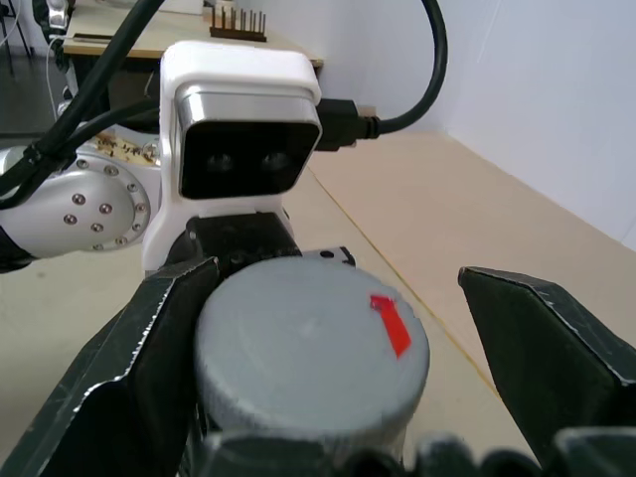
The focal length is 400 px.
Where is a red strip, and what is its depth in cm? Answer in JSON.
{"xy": [383, 303], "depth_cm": 8.9}
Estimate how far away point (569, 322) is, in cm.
6.5
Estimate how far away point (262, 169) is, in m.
0.13
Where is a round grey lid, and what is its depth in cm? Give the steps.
Pixel: (294, 355)
Endpoints: (196, 338), (428, 356)
Apparent span = √((428 − 196)² + (356 − 338)²) = 233 px
True span ≈ 4.6 cm
Distance = focal length × true span / apparent span = 400 × 4.6 / 233 = 7.9 cm
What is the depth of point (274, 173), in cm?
13.3
